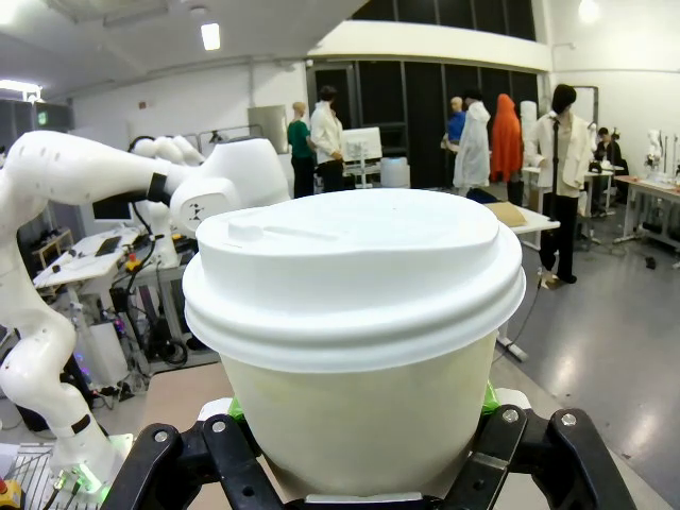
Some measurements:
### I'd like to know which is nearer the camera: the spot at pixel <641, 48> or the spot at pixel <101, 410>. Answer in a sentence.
Comparing the spot at pixel <641, 48> and the spot at pixel <101, 410>, the smaller distance from the camera belongs to the spot at pixel <101, 410>.

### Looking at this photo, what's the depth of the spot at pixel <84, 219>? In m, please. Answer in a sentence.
Looking through the camera, the spot at pixel <84, 219> is about 4.57 m away.

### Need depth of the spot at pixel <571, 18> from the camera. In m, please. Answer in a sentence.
Looking through the camera, the spot at pixel <571, 18> is about 5.64 m away.

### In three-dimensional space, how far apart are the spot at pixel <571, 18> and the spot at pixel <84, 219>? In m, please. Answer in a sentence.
Taking depth into account, the spot at pixel <571, 18> and the spot at pixel <84, 219> are 9.32 m apart.

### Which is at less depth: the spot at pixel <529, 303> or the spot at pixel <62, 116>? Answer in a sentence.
Of the spot at pixel <529, 303> and the spot at pixel <62, 116>, the shallower in depth is the spot at pixel <529, 303>.

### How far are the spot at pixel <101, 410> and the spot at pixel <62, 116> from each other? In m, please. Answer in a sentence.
The distance separating the spot at pixel <101, 410> and the spot at pixel <62, 116> is roughly 4.91 m.

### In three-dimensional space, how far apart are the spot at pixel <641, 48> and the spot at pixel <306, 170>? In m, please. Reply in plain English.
Straight-line distance, the spot at pixel <641, 48> to the spot at pixel <306, 170>: 5.99 m.

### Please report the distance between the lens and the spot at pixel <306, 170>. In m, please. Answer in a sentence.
Relative to the camera, the spot at pixel <306, 170> sits at a depth of 4.62 m.

